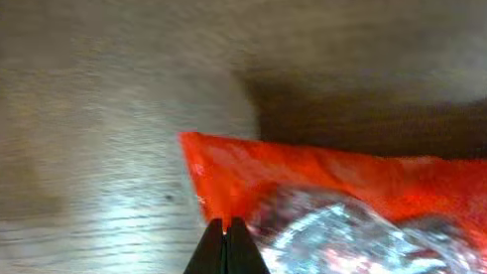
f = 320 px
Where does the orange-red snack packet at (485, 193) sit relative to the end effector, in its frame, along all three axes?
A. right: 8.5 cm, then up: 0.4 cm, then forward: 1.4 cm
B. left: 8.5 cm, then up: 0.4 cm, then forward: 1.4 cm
A. right: 8.5 cm, then up: 0.4 cm, then forward: 1.4 cm
